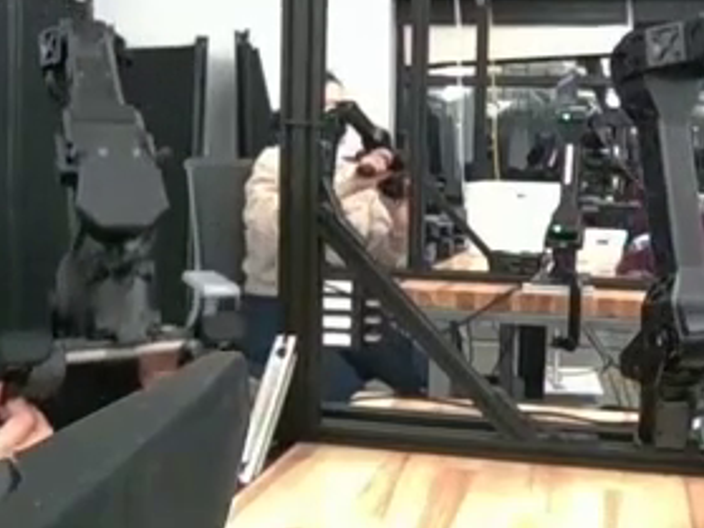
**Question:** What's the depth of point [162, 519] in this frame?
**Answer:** The camera is 0.088 metres from point [162, 519].

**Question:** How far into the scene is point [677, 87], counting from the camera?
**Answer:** That's 0.721 metres.

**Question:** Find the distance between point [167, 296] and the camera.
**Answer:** Around 0.657 metres.

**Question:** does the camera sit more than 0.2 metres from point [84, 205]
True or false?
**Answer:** true

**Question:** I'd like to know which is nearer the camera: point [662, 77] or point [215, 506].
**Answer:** The nearer one is point [215, 506].

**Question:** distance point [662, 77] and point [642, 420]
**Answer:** Best guess: 0.322 metres.

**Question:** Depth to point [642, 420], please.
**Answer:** That's 0.753 metres.

